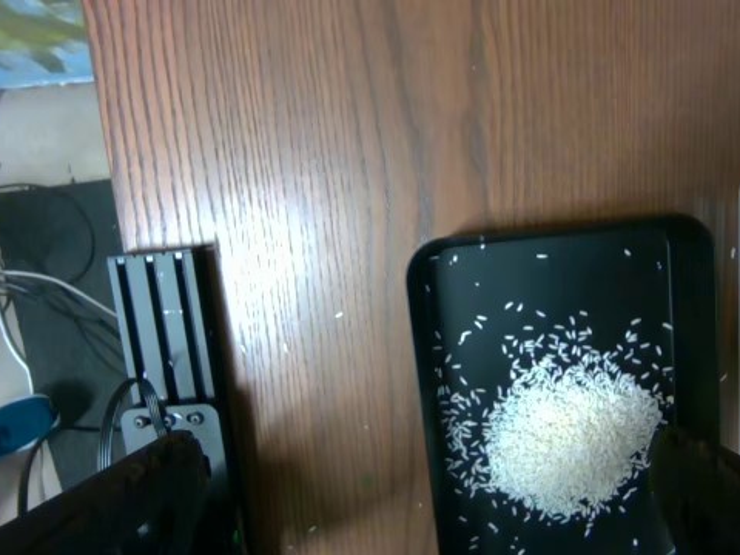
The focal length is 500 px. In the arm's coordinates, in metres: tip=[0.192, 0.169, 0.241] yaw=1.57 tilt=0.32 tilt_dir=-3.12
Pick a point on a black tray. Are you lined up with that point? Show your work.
Black tray: at (435, 278)
Going straight down, the gripper lands at: (424, 278)
Gap right in the image ≈ 0.008 m
Gap up in the image ≈ 0.000 m
Image right, in the arm's axes = (cos(yaw), sin(yaw)) = (cos(1.57), sin(1.57)) = (0.001, 1.000)
Image up, in the arm's axes = (-sin(yaw), cos(yaw)) = (-1.000, 0.001)
Move = gap right * image right + gap up * image up = 0.008 * (0.001, 1.000) + 0.000 * (-1.000, 0.001) = (0.000, 0.008) m
Target = tip + move = (0.192, 0.169) + (0.000, 0.008) = (0.192, 0.177) m
Length of the move = sqrt(0.000^2 + 0.008^2) = 0.008 m
Lined up (within 0.02 m)? 0.008 < 0.02, so yes
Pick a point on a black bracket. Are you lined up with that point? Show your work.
Black bracket: at (165, 355)
Going straight down, the gripper lands at: (424, 278)
Gap right in the image ≈ -0.176 m
Gap up in the image ≈ -0.054 m
Image right, in the arm's axes = (cos(yaw), sin(yaw)) = (cos(1.57), sin(1.57)) = (0.001, 1.000)
Image up, in the arm's axes = (-sin(yaw), cos(yaw)) = (-1.000, 0.001)
Move = gap right * image right + gap up * image up = -0.176 * (0.001, 1.000) + (-0.054) * (-1.000, 0.001) = (0.054, -0.176) m
Target = tip + move = (0.192, 0.169) + (0.054, -0.176) = (0.246, -0.007) m
Length of the move = sqrt(0.054^2 + (-0.176)^2) = 0.184 m
Lined up (within 0.02 m)? 0.184 >= 0.02, so no
